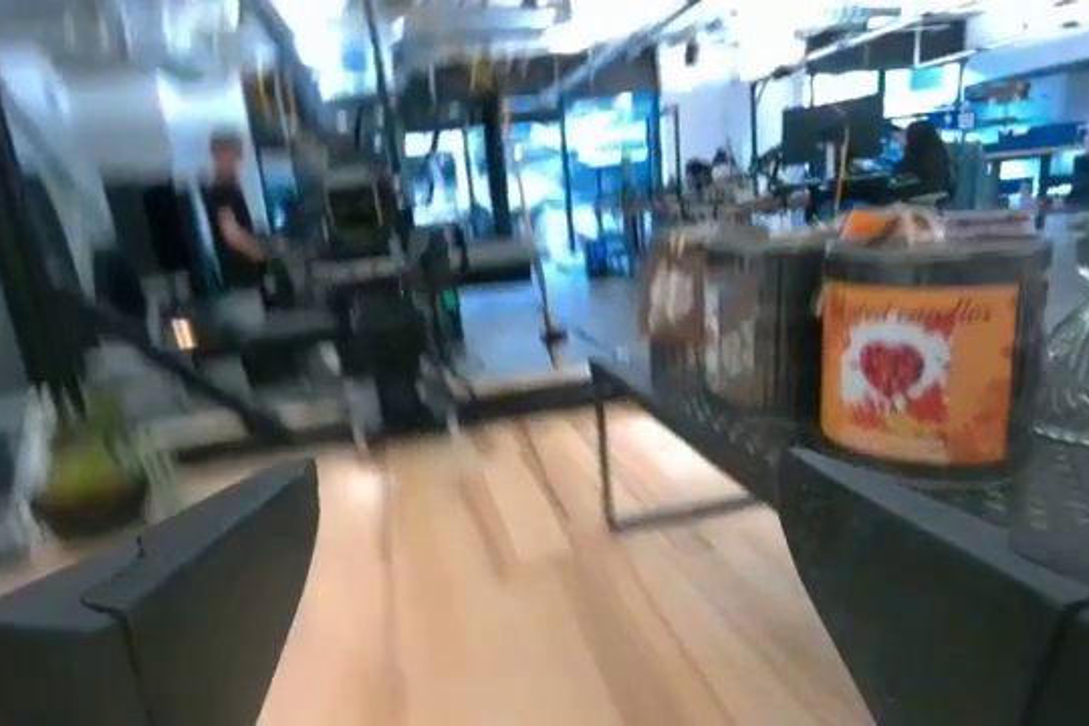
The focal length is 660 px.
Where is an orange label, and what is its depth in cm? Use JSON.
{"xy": [916, 349], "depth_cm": 23.7}
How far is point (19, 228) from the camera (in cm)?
64.7
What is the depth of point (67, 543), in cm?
56.9
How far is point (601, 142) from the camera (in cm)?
439.9
